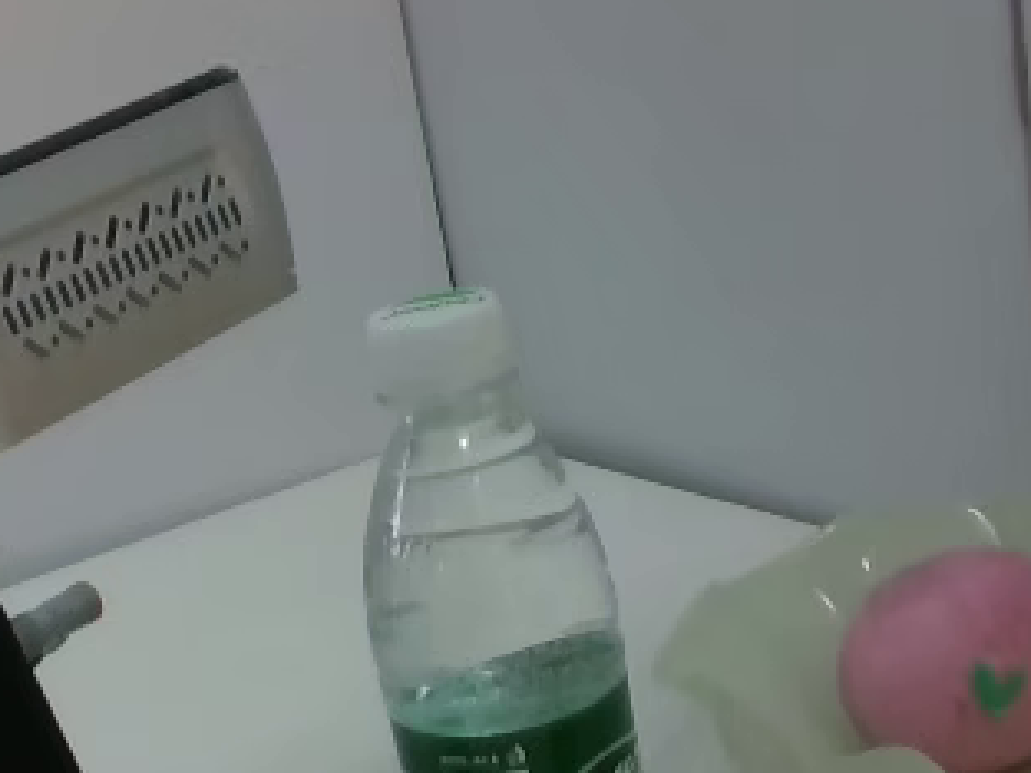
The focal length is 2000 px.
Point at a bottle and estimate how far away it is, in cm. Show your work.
Location: (527, 731)
Edge pixels: (378, 682), (620, 630)
Apparent span = √((620 - 378)² + (682 - 630)²) = 248 px
Physical span ≈ 5.9 cm
Depth = focal length × physical span / apparent span = 2000 × 5.9 / 248 = 47.6 cm
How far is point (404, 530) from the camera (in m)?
0.47
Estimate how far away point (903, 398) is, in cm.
72.7
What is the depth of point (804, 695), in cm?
57.8
